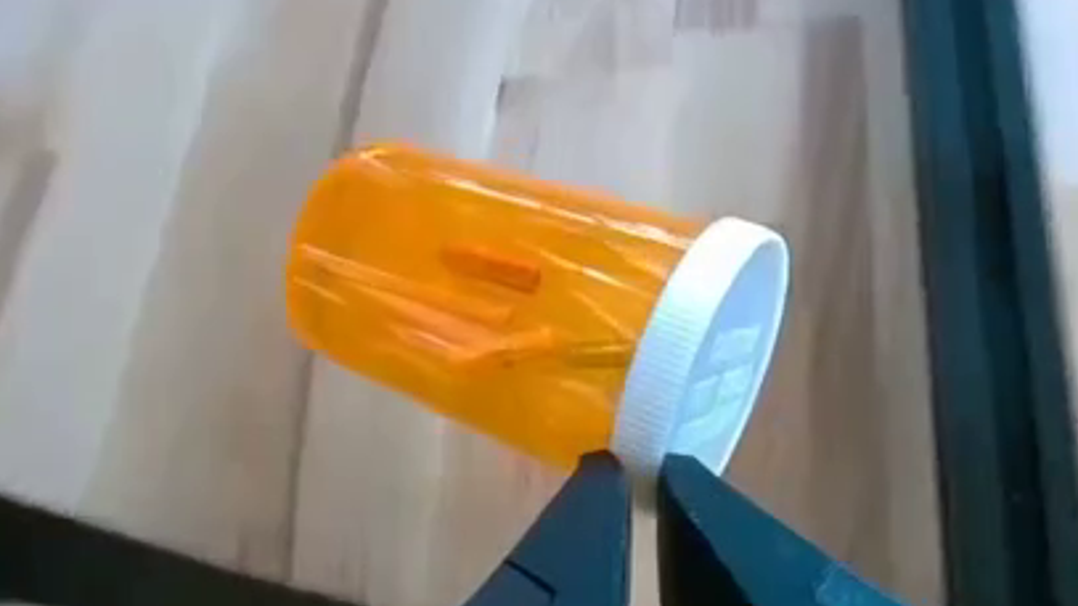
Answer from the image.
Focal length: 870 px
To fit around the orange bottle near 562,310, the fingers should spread 3.8 cm.
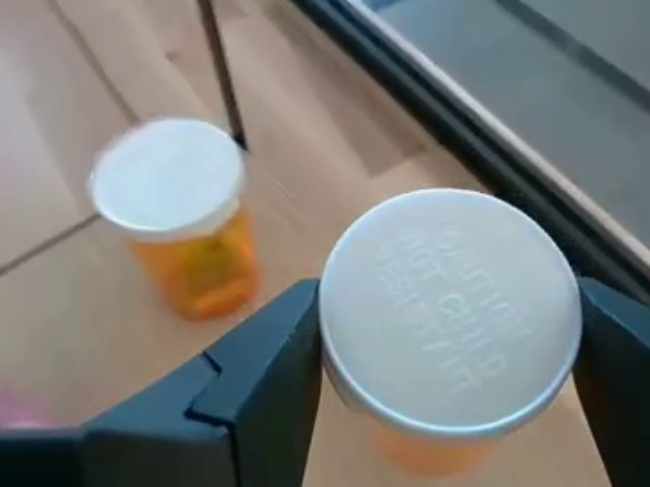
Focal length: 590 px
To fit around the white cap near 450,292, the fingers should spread 4.1 cm.
